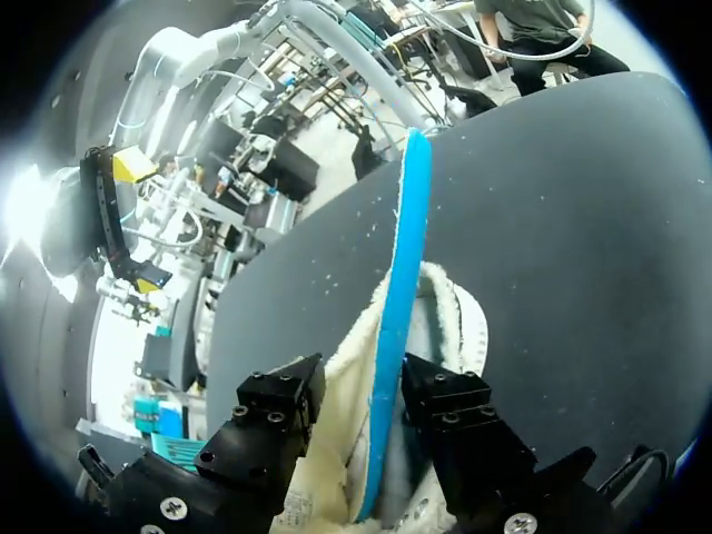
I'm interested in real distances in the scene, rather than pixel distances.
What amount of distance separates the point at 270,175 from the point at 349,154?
0.755 metres

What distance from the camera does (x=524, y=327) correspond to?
127 mm

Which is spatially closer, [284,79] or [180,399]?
[180,399]

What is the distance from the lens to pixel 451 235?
18.9 centimetres

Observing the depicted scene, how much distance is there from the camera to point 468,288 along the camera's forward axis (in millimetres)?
164

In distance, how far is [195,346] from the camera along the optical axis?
2.973 ft

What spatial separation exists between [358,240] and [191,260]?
153.92 inches

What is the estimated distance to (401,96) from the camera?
2.434 ft

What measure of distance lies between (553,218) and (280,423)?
0.676ft

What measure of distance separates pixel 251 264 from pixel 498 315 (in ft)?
1.553

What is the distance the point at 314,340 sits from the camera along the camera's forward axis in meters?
0.252

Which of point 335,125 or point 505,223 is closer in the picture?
point 505,223

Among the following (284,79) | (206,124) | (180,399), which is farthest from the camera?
(206,124)

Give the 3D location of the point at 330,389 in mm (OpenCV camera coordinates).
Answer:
(-18, 66, 123)

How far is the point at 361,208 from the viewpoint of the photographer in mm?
283

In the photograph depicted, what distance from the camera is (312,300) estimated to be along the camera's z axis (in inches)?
11.00

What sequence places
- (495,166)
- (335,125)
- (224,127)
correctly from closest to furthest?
(495,166), (224,127), (335,125)

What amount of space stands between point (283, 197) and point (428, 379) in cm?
222.7

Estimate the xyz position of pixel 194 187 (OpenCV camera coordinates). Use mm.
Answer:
(-1459, -750, 1555)

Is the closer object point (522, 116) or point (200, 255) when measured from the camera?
point (522, 116)

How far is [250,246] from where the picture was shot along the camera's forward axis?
2.175m

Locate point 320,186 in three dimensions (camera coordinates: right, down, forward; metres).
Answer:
(-0.389, -0.819, 2.075)

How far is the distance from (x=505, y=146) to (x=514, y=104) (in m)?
0.086
